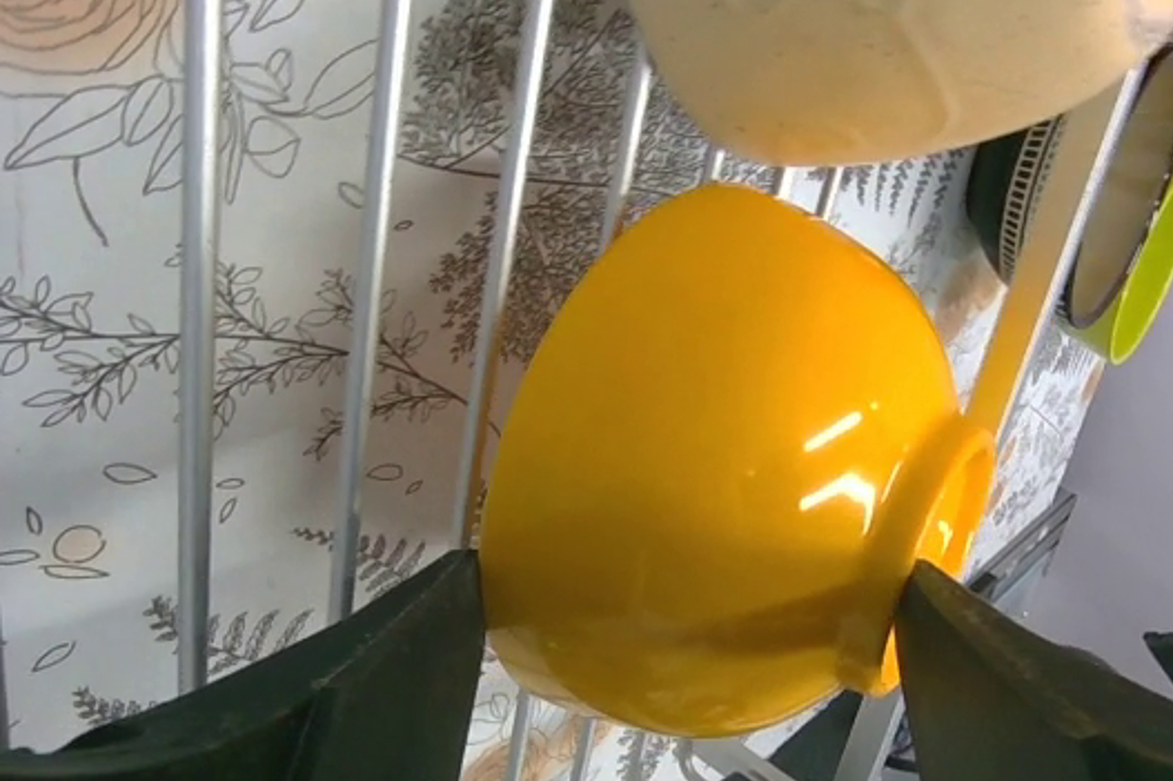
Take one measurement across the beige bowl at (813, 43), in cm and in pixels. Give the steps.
True size ≈ 7.8 cm
Opposite edges: (648, 45), (1158, 45)
Apparent size = 1158 - 648 = 510 px
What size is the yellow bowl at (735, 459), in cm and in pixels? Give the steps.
True size ≈ 8.6 cm
Opposite edges: (639, 726), (840, 234)
Apparent size = √((840 - 639)² + (726 - 234)²) = 531 px
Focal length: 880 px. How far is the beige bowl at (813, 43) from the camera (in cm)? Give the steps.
Distance = focal length · true size / apparent size = 880 · 7.8 / 510 = 13.5 cm
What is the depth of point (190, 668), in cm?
16.0
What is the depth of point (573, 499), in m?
0.125
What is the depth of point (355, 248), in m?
0.163
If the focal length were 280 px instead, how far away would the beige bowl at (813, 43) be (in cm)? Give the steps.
Distance = focal length · true size / apparent size = 280 · 7.8 / 510 = 4.3 cm
